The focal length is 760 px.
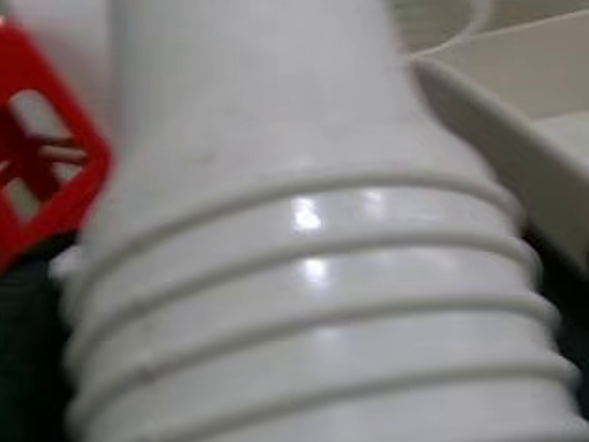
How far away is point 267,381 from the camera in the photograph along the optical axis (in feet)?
0.186

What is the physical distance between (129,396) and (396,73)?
0.042m

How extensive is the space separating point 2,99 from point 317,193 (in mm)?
916

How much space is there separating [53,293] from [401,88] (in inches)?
1.64

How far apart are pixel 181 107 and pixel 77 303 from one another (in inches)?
0.84

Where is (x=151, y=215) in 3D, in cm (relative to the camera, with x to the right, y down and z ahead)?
(-1.2, -0.1, 6.6)

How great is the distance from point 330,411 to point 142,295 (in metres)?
0.018

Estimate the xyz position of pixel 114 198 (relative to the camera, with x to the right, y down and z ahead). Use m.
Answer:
(-0.017, -0.002, 0.072)

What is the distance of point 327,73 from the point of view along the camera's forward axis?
7.4 cm

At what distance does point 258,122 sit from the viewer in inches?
2.71

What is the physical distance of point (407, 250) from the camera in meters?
0.061

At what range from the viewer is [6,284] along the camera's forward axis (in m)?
0.080

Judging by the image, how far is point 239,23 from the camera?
0.265 feet

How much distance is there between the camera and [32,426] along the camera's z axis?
7.0cm

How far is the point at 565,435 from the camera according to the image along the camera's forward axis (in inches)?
2.36

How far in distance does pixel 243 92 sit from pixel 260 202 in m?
0.015

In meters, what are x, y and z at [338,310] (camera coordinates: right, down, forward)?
(0.003, 0.007, 0.058)

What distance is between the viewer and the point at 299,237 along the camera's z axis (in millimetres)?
60
